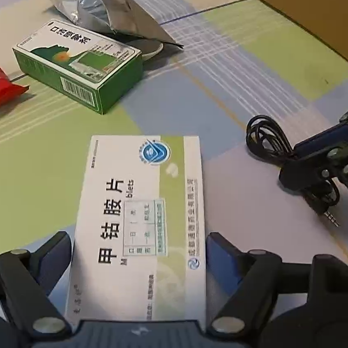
Input: Depth of the spray box near <79, 65> from the viewer?
Output: 228 millimeters
Input: Please report the distance between the lens and the tablet box near <140, 226>.
Output: 158 millimeters
Input: I need the depth offset of the foil pouch near <100, 4> relative to pixel <336, 155>, please.
Output: 87 millimeters
Input: Depth of pixel <332, 101> from the viewer?
Output: 261 millimeters
Input: how far away is the tablet box near <140, 226> from the spray box near <79, 65>
Output: 146 millimeters
Input: Pixel <127, 159> is how far from the camera?
Output: 171 millimeters
Input: camera to pixel <332, 153> distance pls
Output: 159 millimeters
